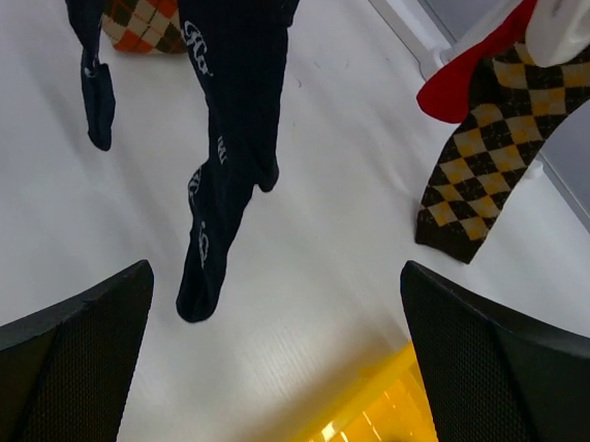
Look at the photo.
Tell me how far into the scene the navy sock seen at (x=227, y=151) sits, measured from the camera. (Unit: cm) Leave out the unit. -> 16.4
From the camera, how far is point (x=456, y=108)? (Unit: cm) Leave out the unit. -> 40.7
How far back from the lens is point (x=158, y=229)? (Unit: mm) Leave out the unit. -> 324
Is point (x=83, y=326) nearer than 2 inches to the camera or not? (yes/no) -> no
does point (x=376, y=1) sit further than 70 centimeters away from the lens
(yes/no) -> no
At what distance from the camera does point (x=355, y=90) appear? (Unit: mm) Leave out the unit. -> 484
